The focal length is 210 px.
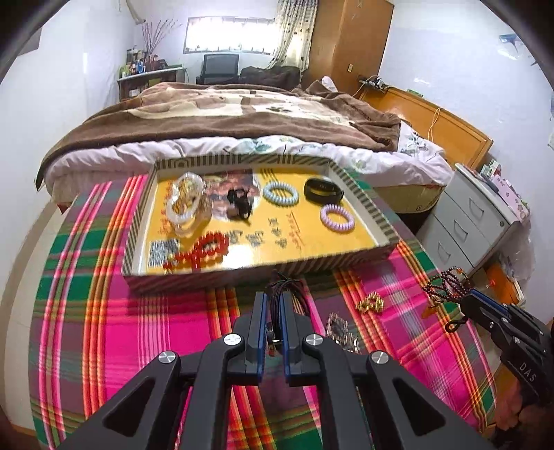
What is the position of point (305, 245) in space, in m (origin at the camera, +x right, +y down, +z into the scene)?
(0.038, 0.004, 0.260)

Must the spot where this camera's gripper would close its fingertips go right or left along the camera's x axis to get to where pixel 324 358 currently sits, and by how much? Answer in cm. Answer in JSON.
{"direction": "right", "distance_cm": 1.8}

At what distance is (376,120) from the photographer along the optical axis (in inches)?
43.53

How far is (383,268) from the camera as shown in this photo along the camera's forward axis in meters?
0.258

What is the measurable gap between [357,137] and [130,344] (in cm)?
106.4

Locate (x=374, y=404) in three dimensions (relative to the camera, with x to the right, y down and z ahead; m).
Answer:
(0.034, 0.055, 0.051)

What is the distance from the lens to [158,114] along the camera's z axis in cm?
66.6

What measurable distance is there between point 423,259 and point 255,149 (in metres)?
0.519

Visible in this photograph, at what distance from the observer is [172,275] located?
172 mm

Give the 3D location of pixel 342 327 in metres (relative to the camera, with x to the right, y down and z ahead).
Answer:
(0.069, 0.085, 0.194)

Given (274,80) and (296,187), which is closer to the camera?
(296,187)

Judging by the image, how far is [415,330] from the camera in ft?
0.647

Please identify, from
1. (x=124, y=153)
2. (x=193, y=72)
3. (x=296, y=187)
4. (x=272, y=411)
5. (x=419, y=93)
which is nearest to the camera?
(x=272, y=411)

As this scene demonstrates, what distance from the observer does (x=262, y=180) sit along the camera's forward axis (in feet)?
1.138

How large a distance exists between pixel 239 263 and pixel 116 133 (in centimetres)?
69.3

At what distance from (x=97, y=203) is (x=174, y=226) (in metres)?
0.185

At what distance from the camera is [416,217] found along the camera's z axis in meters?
0.972

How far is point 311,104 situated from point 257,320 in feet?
5.059

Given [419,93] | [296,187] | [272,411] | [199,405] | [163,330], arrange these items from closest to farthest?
[199,405], [272,411], [163,330], [296,187], [419,93]

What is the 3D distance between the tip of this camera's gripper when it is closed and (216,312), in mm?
85

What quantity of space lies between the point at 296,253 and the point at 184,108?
88.8 centimetres

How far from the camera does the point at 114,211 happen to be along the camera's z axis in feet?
0.833

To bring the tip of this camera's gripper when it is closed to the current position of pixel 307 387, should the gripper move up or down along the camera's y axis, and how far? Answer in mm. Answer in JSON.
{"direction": "down", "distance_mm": 90}

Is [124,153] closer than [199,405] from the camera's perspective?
No

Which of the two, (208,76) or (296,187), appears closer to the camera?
(296,187)

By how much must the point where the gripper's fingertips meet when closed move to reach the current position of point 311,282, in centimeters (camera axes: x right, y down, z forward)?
(4.0, 0.9, 9.8)

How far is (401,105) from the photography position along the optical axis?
1.280 metres
